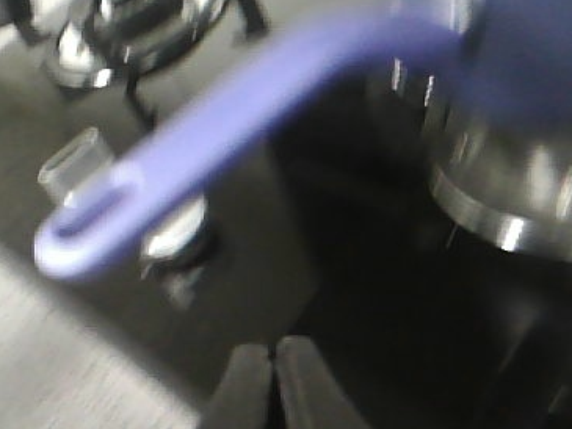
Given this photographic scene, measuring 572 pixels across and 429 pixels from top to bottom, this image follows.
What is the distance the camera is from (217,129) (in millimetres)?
214

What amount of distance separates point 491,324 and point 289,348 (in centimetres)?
24.6

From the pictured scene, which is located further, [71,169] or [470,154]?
[71,169]

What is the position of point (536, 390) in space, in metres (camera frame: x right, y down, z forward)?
(0.099, 0.070, 0.309)

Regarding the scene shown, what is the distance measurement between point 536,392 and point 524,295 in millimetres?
49

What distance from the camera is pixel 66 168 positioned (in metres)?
0.488

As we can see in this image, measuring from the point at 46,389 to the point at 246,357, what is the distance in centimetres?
32.6

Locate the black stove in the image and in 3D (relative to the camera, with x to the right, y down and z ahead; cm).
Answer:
(398,285), at (5.4, 3.4, 37.1)

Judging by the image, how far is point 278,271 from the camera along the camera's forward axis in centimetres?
40.6

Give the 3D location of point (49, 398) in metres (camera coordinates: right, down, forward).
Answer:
(-0.121, 0.094, 0.397)

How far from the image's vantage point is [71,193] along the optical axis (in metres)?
0.495

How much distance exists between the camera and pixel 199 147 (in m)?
0.211

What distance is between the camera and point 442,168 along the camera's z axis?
0.400 m

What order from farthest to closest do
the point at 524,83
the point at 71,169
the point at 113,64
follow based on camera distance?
the point at 113,64
the point at 71,169
the point at 524,83

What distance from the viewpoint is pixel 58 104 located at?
63.1cm

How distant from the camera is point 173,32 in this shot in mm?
639

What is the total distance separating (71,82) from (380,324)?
0.381 m
